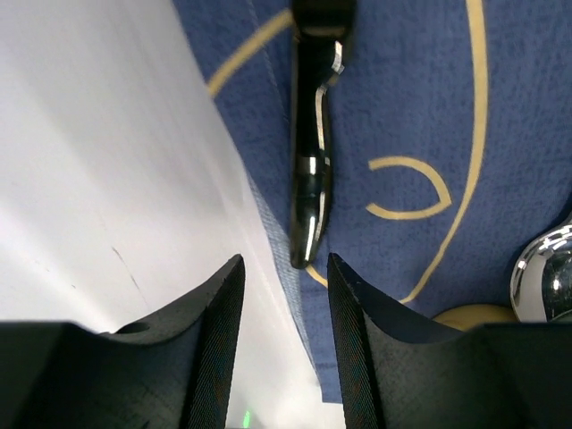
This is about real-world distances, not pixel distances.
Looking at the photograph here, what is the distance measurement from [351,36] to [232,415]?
1.294 feet

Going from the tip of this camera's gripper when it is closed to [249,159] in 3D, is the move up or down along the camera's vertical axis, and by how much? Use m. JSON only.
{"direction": "up", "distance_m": 0.040}

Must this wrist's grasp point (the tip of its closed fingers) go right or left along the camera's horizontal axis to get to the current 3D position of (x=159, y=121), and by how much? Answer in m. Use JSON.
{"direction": "left", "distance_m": 0.048}

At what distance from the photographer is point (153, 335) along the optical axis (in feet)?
0.210

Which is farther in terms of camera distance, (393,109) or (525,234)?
(525,234)

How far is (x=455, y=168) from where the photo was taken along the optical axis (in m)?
0.132

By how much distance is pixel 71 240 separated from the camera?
190 mm

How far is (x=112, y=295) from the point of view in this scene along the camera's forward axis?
0.226m

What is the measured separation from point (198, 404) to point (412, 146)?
10.7 centimetres

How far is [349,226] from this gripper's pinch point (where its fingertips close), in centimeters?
3.2

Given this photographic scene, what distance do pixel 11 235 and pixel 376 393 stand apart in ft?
0.696

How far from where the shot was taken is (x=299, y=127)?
0.124 metres

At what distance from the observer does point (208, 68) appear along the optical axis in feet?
0.377

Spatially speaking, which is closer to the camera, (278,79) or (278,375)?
(278,79)

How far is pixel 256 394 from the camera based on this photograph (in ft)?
1.081

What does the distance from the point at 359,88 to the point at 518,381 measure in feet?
0.333

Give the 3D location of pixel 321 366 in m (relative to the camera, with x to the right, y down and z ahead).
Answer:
(0.025, 0.114, 0.266)

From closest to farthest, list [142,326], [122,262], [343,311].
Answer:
[142,326]
[343,311]
[122,262]

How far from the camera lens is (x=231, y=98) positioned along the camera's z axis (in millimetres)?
121

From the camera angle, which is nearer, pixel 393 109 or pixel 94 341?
pixel 94 341

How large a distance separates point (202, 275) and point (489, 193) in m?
0.152

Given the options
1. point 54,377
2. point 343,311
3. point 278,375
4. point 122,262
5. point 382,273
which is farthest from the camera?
point 278,375

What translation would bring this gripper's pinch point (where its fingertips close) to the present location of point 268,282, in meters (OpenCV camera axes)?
(-0.010, 0.020, 0.052)

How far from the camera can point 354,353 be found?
0.298ft

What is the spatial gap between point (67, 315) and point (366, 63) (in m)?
0.262

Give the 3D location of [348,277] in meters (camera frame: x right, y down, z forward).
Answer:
(0.019, 0.019, 0.112)

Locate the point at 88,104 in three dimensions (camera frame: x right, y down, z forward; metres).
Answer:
(-0.076, -0.043, 0.132)
